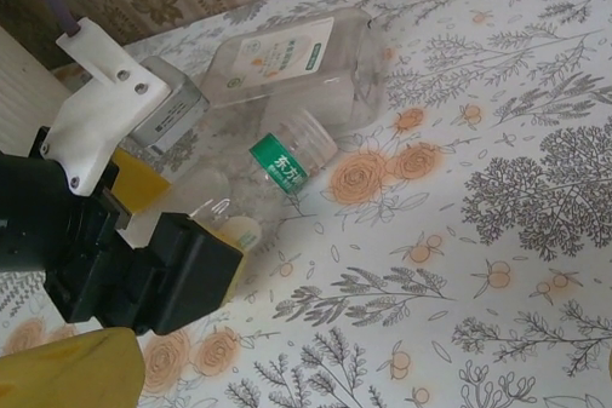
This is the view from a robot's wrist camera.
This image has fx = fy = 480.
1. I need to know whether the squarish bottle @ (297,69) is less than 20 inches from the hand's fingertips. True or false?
True.
